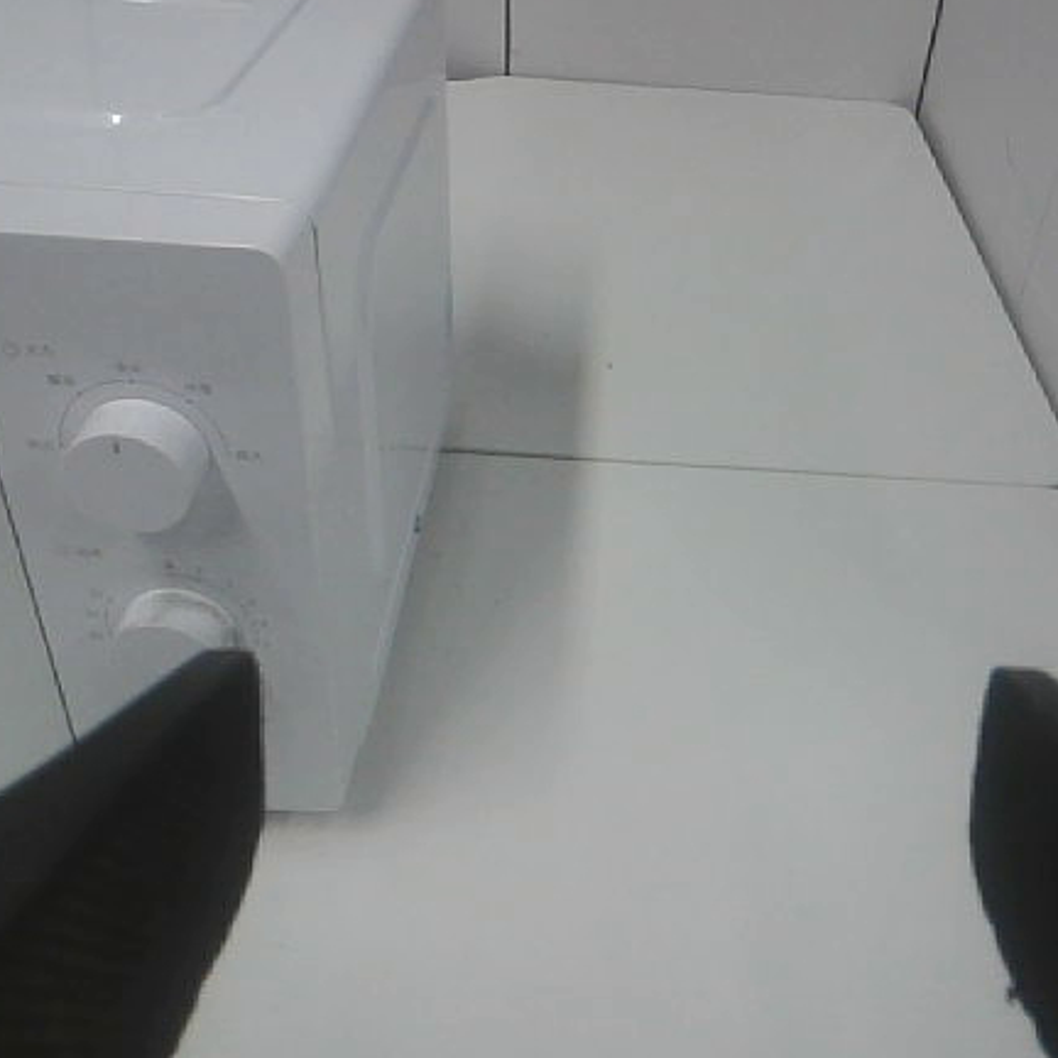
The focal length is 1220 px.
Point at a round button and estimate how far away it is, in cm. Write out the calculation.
Pixel: (138, 459)
Edges: (105, 522), (163, 406)
Apparent size = √((163 − 105)² + (522 − 406)²) = 130 px
True size ≈ 3.8 cm
Depth = focal length × true size / apparent size = 1220 × 3.8 / 130 = 35.7 cm
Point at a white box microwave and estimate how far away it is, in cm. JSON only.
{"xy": [150, 300], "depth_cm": 32.5}
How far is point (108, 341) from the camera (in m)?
0.333
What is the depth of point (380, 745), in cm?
49.6
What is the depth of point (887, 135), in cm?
103.9
